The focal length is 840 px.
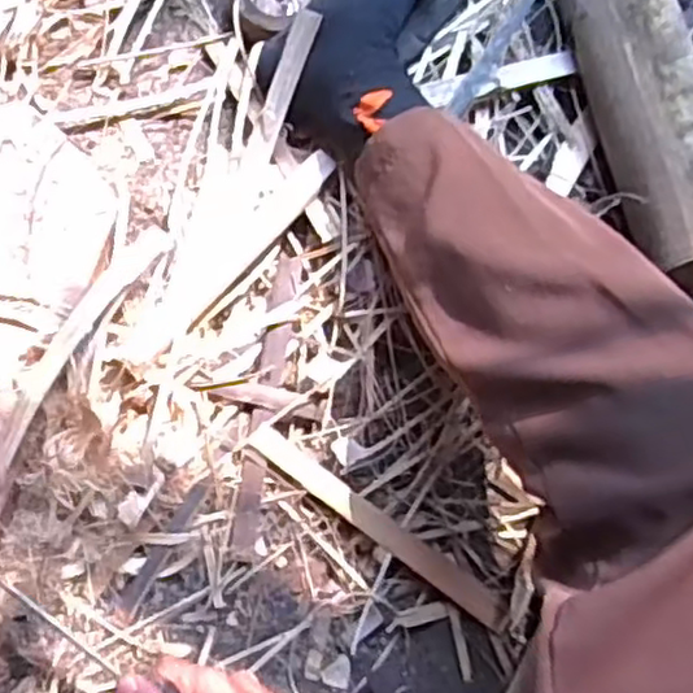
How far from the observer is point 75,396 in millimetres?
576

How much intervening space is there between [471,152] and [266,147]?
0.18 metres

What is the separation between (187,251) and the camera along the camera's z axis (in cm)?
63.5

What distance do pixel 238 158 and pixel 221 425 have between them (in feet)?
0.69

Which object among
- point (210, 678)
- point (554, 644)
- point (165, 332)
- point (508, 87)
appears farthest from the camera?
point (508, 87)

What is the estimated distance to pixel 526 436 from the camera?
19.58 inches

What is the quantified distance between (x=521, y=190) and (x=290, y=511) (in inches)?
11.31

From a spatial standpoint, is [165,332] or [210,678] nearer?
[210,678]

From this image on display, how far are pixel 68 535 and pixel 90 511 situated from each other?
0.88 inches

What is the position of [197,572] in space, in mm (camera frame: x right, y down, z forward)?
(-115, 169, 637)

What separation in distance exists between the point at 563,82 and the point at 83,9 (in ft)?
1.36

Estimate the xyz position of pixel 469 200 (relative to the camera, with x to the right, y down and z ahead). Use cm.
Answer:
(7.4, -9.4, 55.2)

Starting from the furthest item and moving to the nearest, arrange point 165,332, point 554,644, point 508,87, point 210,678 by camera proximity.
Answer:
point 508,87 → point 165,332 → point 210,678 → point 554,644

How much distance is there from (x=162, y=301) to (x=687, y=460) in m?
0.36

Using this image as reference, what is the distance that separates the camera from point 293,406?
0.65m

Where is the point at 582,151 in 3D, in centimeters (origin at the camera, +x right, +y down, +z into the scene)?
(18.9, -16.4, 73.2)

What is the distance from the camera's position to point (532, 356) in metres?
0.51

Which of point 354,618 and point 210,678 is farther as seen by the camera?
point 354,618

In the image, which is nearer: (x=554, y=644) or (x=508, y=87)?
(x=554, y=644)

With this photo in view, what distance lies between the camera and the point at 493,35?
0.70 m

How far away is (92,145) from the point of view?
2.248 ft

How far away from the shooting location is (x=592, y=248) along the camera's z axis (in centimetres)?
51.7

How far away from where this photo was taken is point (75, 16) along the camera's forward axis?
685 millimetres
